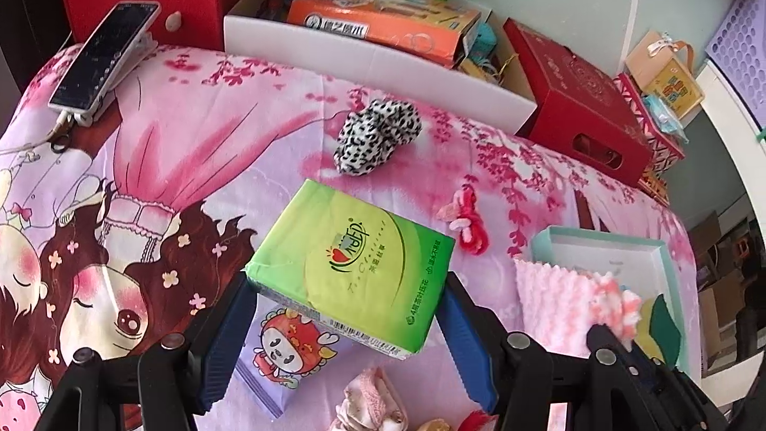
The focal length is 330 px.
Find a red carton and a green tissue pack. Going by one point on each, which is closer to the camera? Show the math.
Red carton: pixel (581, 94), depth ≈ 42.5 cm
Green tissue pack: pixel (349, 269), depth ≈ 10.5 cm
Comparison: 10.5 < 42.5
Answer: green tissue pack
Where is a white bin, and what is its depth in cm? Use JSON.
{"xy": [375, 63], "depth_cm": 35.9}
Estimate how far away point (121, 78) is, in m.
0.291
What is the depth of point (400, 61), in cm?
35.3
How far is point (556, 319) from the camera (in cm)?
18.3
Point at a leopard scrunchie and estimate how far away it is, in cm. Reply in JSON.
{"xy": [378, 137], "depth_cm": 25.6}
